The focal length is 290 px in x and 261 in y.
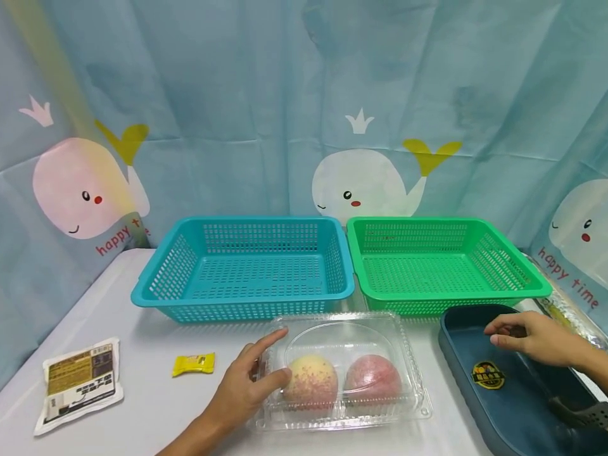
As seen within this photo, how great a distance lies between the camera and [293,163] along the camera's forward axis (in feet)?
1.975

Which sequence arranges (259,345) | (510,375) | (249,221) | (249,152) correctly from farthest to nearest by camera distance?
(249,221), (249,152), (510,375), (259,345)

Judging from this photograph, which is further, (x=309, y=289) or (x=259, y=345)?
(x=309, y=289)

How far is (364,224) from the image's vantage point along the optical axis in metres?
0.672

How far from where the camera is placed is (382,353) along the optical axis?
19.02 inches

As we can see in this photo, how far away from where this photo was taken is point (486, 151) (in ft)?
1.891

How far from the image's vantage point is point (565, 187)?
610 millimetres

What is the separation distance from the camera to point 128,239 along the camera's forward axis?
747 mm

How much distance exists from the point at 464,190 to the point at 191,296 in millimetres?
638

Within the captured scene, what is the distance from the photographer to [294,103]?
1.744 ft

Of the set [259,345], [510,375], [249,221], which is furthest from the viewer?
[249,221]

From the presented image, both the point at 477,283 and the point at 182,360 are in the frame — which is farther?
the point at 477,283

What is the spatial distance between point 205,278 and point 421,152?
1.745 ft

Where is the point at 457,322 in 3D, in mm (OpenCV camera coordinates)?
(340, 232, 619)

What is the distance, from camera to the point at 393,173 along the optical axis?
0.608 metres

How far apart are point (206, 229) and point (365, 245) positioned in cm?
36.7

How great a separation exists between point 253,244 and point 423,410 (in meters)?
0.489

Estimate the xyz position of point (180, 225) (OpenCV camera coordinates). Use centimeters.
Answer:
(-25.0, -0.6, 63.1)

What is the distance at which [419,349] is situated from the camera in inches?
20.13

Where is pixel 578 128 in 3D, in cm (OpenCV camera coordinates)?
(54.6, -22.2, 53.3)

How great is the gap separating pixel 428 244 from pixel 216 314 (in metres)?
0.517

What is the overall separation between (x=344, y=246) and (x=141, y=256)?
46.8 centimetres
